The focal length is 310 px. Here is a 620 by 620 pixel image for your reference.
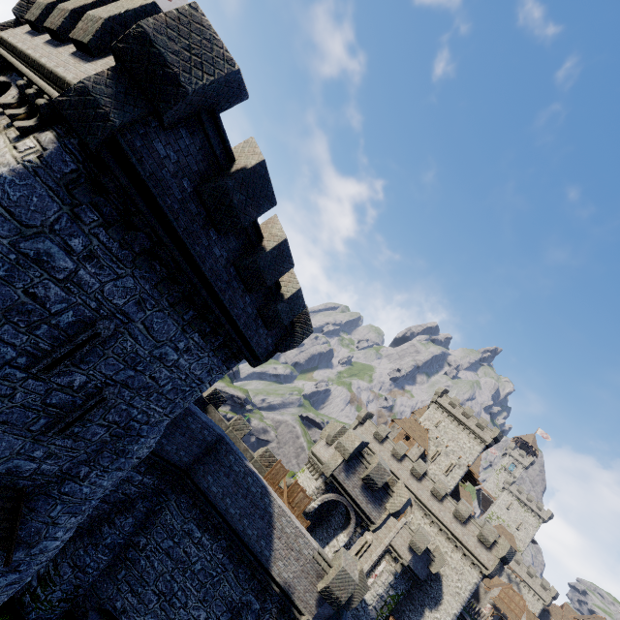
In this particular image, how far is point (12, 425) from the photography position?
8.12 meters

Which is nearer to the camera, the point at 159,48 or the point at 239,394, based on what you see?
the point at 159,48

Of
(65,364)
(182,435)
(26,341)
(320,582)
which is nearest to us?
(26,341)

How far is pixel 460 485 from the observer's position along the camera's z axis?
74.8m

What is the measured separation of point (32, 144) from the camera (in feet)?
18.8

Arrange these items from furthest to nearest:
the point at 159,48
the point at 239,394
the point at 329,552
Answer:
the point at 239,394
the point at 329,552
the point at 159,48

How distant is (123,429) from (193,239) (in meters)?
7.63

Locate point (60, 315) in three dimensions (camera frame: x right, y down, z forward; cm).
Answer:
(-594, 13, 739)

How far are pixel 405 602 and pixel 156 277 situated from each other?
4233 cm

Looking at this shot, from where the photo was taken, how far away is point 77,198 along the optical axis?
6156 mm

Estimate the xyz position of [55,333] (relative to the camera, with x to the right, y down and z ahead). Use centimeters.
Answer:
(-619, 58, 755)

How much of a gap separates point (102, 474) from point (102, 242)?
28.8ft

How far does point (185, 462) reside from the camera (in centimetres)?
1670

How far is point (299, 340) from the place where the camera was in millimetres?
14055

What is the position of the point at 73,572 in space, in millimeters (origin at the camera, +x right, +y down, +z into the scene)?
(-10942, 12105, 14320)

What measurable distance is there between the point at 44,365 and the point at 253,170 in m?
7.06

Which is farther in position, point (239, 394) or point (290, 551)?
point (239, 394)

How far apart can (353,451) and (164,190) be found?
2139cm

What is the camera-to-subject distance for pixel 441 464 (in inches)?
1959

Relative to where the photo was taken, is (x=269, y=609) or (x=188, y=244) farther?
(x=269, y=609)

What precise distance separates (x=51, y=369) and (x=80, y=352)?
73cm

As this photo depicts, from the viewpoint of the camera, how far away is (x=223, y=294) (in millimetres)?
9891

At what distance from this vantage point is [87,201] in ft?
20.7
